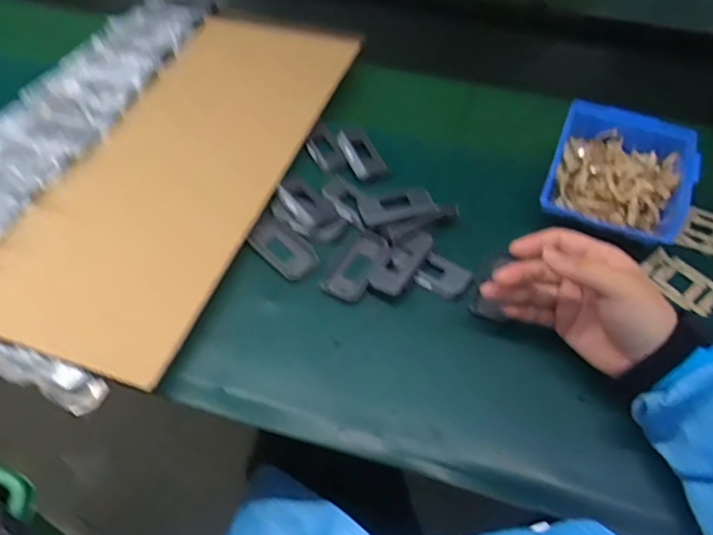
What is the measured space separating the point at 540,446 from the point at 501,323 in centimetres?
10.2

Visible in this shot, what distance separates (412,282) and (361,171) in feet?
0.474

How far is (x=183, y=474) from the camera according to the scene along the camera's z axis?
1.067m

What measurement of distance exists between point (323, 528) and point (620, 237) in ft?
1.228

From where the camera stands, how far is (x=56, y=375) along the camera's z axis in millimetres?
435

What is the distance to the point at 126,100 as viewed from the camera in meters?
0.628

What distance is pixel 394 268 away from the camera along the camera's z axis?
508 mm

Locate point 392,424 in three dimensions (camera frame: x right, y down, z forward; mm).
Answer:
(28, 125, 438)

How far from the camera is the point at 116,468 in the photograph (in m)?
1.081

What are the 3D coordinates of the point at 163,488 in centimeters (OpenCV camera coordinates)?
(-37.5, 42.8, 106.9)

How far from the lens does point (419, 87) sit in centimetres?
72.5

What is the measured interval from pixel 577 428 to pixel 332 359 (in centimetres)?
20.1

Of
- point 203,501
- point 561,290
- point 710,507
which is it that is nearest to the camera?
point 710,507

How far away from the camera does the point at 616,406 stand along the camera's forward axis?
16.73 inches

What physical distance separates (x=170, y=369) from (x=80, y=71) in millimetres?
405

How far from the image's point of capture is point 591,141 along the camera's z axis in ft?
1.797

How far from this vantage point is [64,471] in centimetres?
107.1

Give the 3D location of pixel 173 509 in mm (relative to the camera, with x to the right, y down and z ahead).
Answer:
(-350, 463, 1054)

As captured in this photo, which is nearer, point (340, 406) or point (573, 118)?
point (340, 406)

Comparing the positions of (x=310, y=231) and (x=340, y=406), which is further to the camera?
(x=310, y=231)

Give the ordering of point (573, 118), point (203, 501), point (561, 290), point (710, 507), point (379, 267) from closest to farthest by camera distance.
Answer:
point (710, 507) < point (561, 290) < point (379, 267) < point (573, 118) < point (203, 501)

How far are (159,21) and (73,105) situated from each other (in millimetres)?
189

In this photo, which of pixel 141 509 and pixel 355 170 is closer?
pixel 355 170
